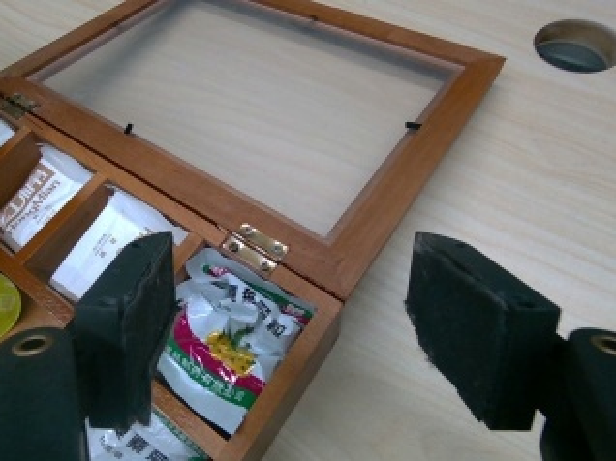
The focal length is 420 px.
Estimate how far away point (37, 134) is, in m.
0.227
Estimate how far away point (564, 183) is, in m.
0.223
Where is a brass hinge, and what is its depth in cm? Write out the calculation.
Position in the image: (250, 246)
Endpoints: (230, 234), (279, 262)
Size in the image = √((279 - 230)² + (262 - 234)²) = 56 px
True size ≈ 2.4 cm
Distance = focal length × true size / size in the image = 420 × 2.4 / 56 = 18.0 cm
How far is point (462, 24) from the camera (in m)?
0.290
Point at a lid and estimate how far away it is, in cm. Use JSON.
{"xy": [279, 107], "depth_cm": 27.7}
